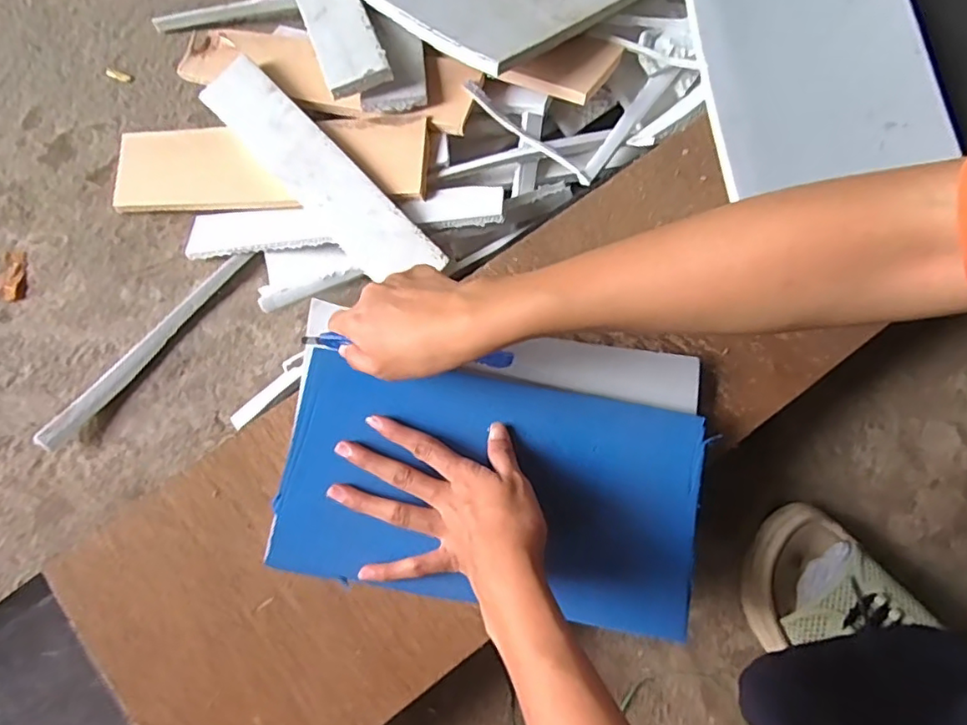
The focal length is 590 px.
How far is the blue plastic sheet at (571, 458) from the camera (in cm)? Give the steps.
Opposite edges: (286, 458), (696, 532)
True size ≈ 28.5 cm
Size in the image = sqrt((696 - 286)^2 + (532 - 458)^2) = 417 px
Depth = focal length * true size / size in the image = 590 * 28.5 / 417 = 40.3 cm
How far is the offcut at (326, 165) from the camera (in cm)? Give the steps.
Opposite edges: (234, 61), (442, 270)
True size ≈ 25.0 cm
Size in the image = sqrt((442 - 234)^2 + (270 - 61)^2) = 295 px
Depth = focal length * true size / size in the image = 590 * 25.0 / 295 = 50.0 cm
